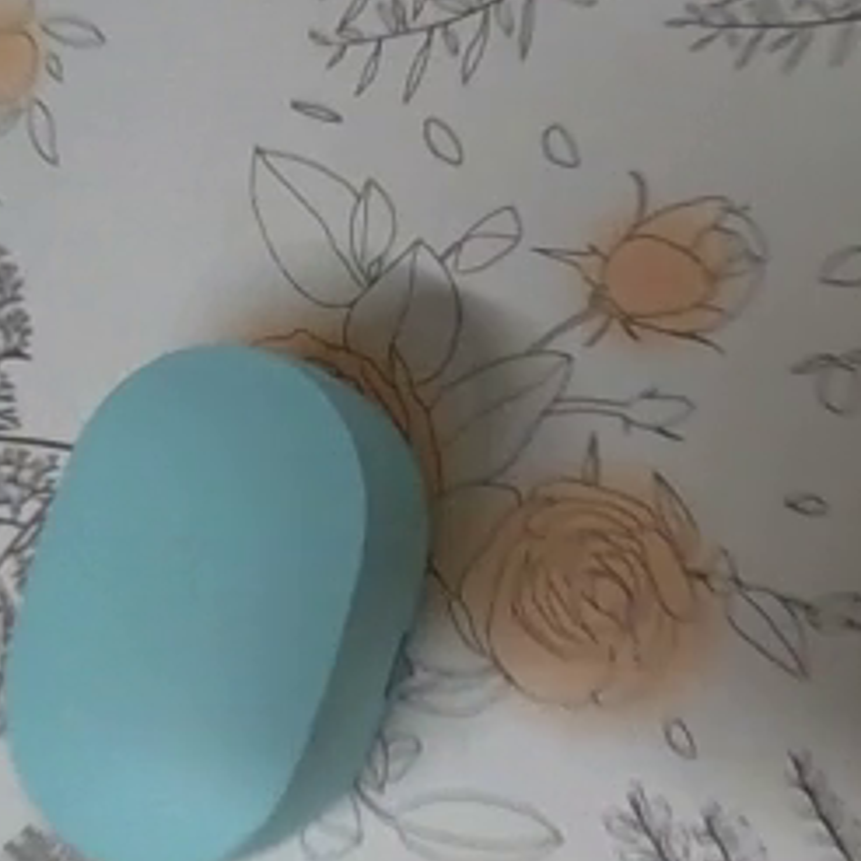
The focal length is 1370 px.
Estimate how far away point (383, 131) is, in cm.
17.5
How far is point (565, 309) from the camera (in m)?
0.165
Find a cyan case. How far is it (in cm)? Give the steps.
Position in the image: (218, 607)
Edge pixels: (31, 555), (390, 675)
Size in pixels = √((390 - 31)² + (675 - 555)²) = 379 px
Physical size ≈ 4.3 cm
Distance = focal length × physical size / size in pixels = 1370 × 4.3 / 379 = 15.5 cm
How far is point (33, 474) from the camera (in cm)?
18.5
